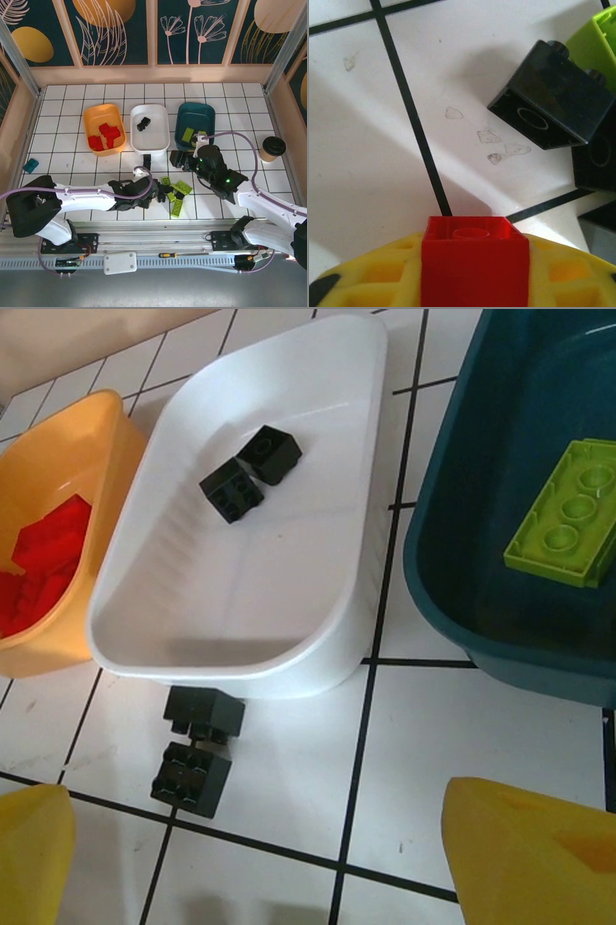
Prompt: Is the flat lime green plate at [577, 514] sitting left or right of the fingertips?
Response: right

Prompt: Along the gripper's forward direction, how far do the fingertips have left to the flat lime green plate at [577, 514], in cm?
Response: approx. 14.3 cm

